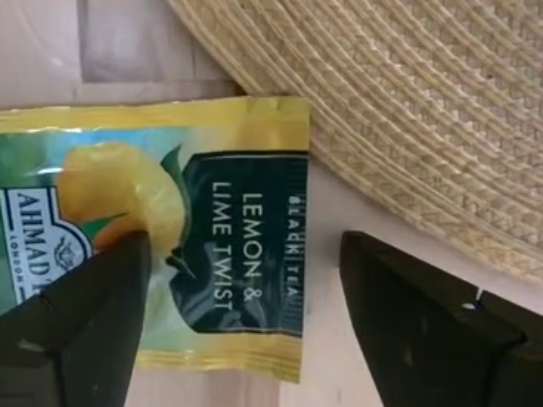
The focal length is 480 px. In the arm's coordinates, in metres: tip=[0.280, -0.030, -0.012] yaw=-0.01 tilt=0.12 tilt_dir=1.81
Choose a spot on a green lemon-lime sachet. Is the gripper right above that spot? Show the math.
Green lemon-lime sachet: at (167, 245)
Spot straight below the gripper: (254, 257)
Gap right in the image ≈ -0.019 m
Gap up in the image ≈ 0.005 m
Image right, in the arm's axes = (cos(yaw), sin(yaw)) = (cos(-0.01), sin(-0.01)) = (1.000, -0.010)
Image up, in the arm's axes = (-sin(yaw), cos(yaw)) = (0.010, 1.000)
Move = gap right * image right + gap up * image up = -0.019 * (1.000, -0.010) + 0.005 * (0.010, 1.000) = (-0.019, 0.005) m
New position = tip + move = (0.280, -0.030) + (-0.019, 0.005) = (0.261, -0.025) m
Length of the move = sqrt((-0.019)^2 + 0.005^2) = 0.01965 m
Lined up (within 0.02 m)? 0.01965 < 0.02, so yes
